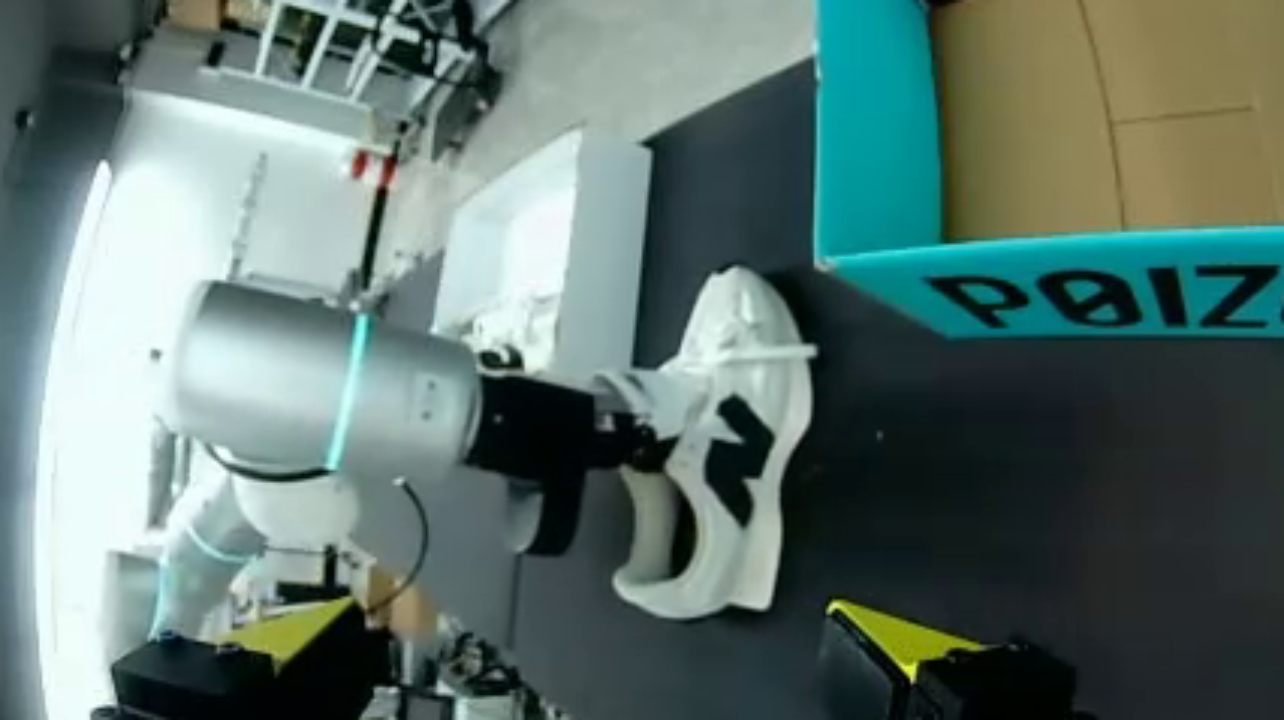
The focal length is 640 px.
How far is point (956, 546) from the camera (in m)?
0.37
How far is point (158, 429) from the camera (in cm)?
146.6
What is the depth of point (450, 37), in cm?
356.5
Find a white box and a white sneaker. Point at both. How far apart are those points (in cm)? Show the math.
White box: pixel (544, 248), depth ≈ 89.4 cm
White sneaker: pixel (730, 399), depth ≈ 47.9 cm
Gap across the image ≈ 27.4 cm
Depth gap = 89.4 - 47.9 = 41.5 cm
Total distance = √(gap across the image² + depth gap²) = √(27.4² + 41.5²) = 49.7 cm
